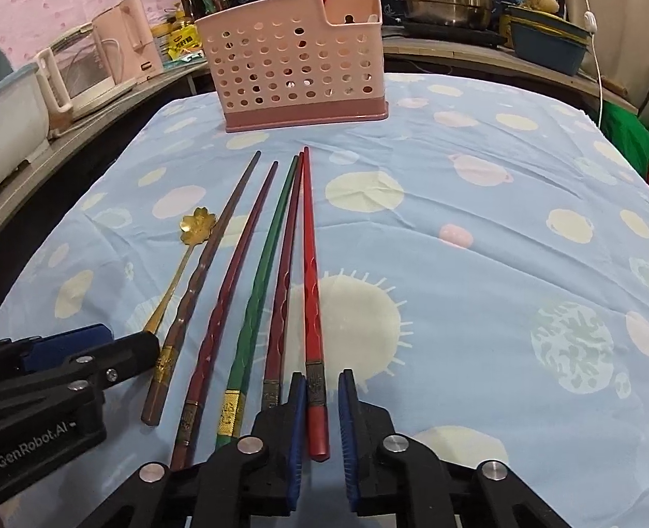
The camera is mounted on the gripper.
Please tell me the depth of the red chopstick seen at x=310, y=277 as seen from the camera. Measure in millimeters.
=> 162 millimeters
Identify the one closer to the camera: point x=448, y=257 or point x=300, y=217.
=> point x=448, y=257
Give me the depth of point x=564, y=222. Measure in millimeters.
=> 173 millimeters
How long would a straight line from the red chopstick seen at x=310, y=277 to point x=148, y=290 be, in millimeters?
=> 103 millimeters
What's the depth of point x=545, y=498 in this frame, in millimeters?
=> 74 millimeters
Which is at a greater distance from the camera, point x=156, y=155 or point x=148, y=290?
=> point x=156, y=155
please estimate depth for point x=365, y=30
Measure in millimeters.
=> 243 millimeters
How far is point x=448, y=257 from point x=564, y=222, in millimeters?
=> 101 millimeters
